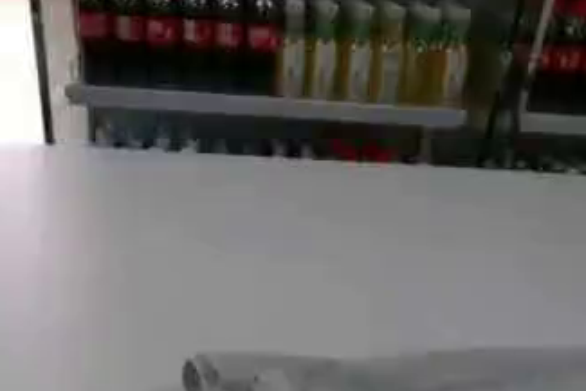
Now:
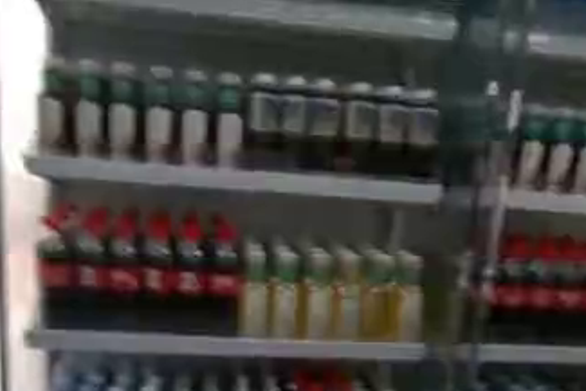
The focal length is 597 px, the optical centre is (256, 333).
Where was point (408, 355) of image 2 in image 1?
[449, 122]
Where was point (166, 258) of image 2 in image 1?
[203, 7]
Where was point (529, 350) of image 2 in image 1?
[576, 119]
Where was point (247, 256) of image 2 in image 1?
[287, 7]
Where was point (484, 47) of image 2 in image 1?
out of view
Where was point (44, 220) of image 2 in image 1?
out of view
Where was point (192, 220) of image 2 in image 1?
out of view
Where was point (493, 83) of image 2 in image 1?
out of view
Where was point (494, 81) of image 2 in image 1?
out of view
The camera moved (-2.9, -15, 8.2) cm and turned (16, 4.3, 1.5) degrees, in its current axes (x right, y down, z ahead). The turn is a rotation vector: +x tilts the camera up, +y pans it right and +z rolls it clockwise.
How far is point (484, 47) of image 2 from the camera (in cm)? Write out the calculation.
Match in image 1: out of view, so can't triangulate
Estimated depth ≈ 118.8 cm
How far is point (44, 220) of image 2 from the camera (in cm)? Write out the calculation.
Match in image 1: out of view, so can't triangulate
Estimated depth ≈ 126.6 cm
